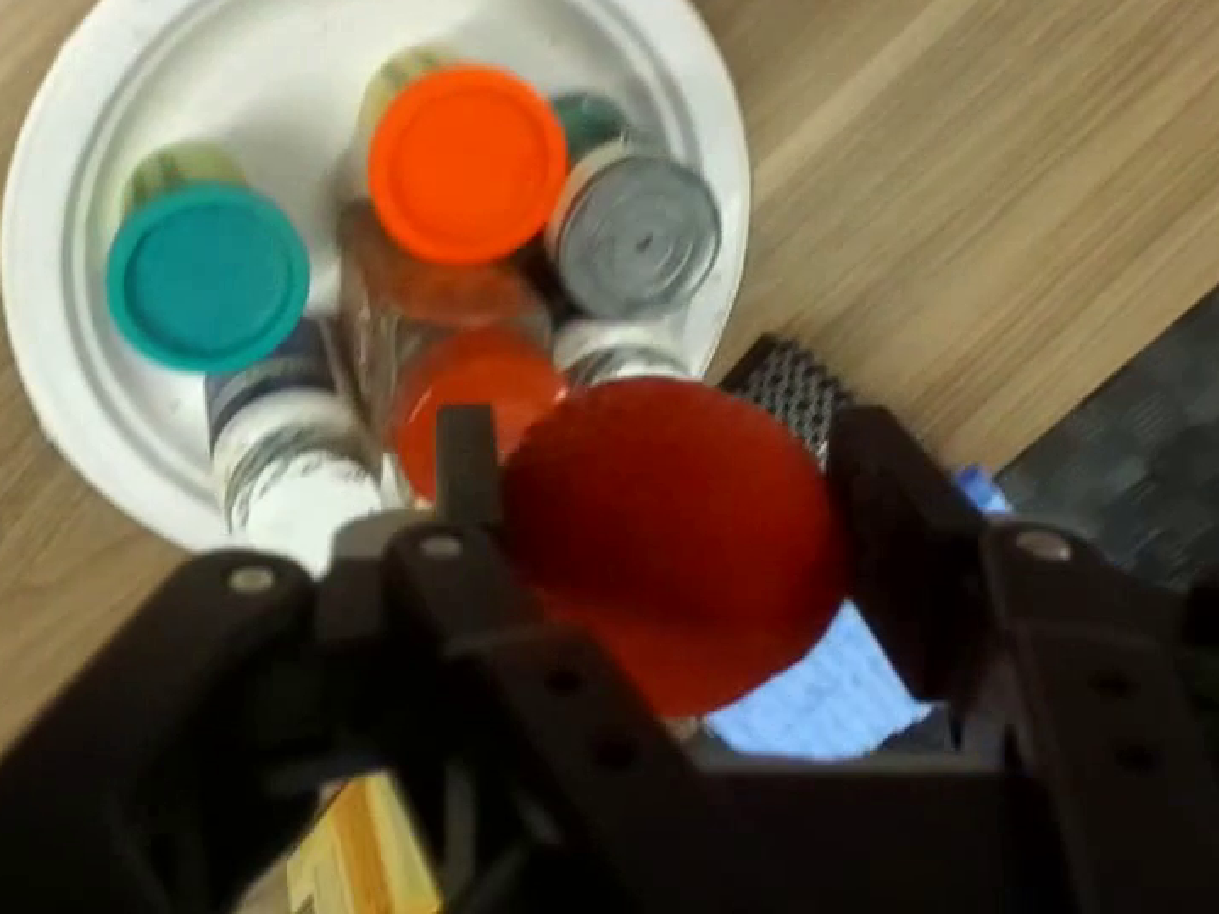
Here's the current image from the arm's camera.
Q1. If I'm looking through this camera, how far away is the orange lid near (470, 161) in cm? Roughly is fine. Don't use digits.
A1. Thirty-one centimetres.

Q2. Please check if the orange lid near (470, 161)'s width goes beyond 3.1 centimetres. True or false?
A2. True.

